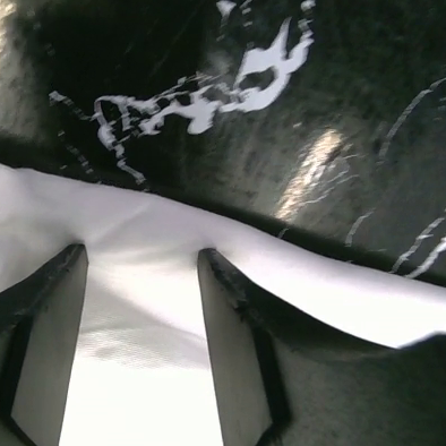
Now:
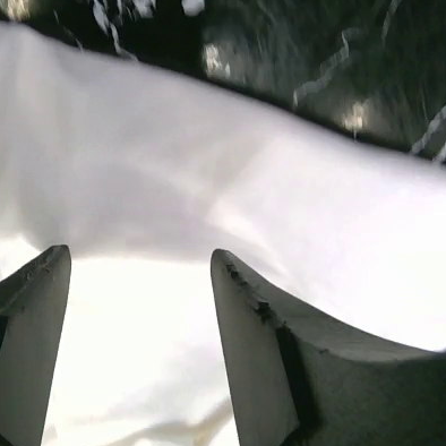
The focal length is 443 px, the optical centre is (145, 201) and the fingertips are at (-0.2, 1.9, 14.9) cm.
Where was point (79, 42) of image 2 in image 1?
[84, 159]
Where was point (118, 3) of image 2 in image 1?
[125, 126]
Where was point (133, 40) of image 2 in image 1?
[137, 158]
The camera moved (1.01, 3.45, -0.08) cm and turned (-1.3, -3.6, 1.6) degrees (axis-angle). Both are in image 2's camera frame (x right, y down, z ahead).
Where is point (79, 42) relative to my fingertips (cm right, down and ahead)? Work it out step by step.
Match in image 1: (84, 159)
Lens distortion: small
Corrected for the turn = (84, 159) rotated by (1.3, 3.6, -1.6) degrees = (111, 150)
Disparity in y = 150 − 42 = 108 px
Pixels from centre = 150 − 201 = -51 px
Depth = (focal length × move down − pixels from centre × move ahead) / disparity = (443 × 3.45 − (-51) × (-0.08)) / 108 = (1528.35 − 4.08) / 108 = 1524.27 / 108 = 14.1 cm
Right of the camera = (x − centre x) × depth / focal length = (79 − 145) × 14.1 / 443 = -2.1 cm
Down from the camera = (y − centre y) × depth / focal length = (42 − 201) × 14.1 / 443 = -5.1 cm
From the fingertips = (right, down, depth) − fingertips = (-2.1, -5.1, 14.1) − (-0.2, 1.9, 14.9) = (-1.9, -7.0, -0.8) cm
Would the fingertips close on that exact spot? no
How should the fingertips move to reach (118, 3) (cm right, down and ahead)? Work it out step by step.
Match in image 1: (125, 126)
Lens distortion: small
Corrected for the turn = (125, 126) rotated by (1.3, 3.6, -1.6) degrees = (151, 116)
Disparity in y = 116 − 3 = 113 px
Pixels from centre = 116 − 201 = -85 px
Depth = (focal length × move down − pixels from centre × move ahead) / disparity = (443 × 3.45 − (-85) × (-0.08)) / 113 = (1528.35 − 6.8) / 113 = 1521.55 / 113 = 13.5 cm
Right of the camera = (x − centre x) × depth / focal length = (118 − 145) × 13.5 / 443 = -0.8 cm
Down from the camera = (y − centre y) × depth / focal length = (3 − 201) × 13.5 / 443 = -6.0 cm
From the fingertips = (right, down, depth) − fingertips = (-0.8, -6.0, 13.5) − (-0.2, 1.9, 14.9) = (-0.6, -7.9, -1.4) cm
Would the fingertips close on that exact spot? no
